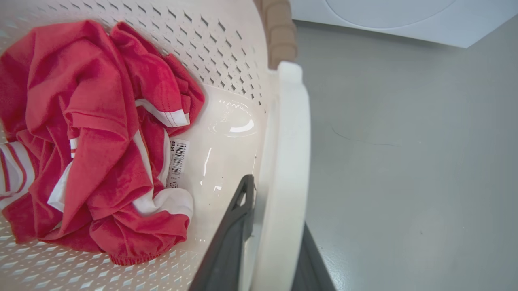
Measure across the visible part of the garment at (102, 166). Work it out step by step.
True size ≈ 17.7 cm
Edges: (102, 28), (102, 251)
Apparent size = 251 − 28 = 223 px
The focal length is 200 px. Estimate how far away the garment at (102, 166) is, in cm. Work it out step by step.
Distance from the camera = focal length × true size ÷ apparent size = 200 × 17.7 ÷ 223 = 15.9 cm
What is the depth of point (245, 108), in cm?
20.2
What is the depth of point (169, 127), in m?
0.204
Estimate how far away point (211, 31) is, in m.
0.124
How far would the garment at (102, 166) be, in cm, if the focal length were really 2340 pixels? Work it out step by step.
Distance from the camera = focal length × true size ÷ apparent size = 2340 × 17.7 ÷ 223 = 185.7 cm
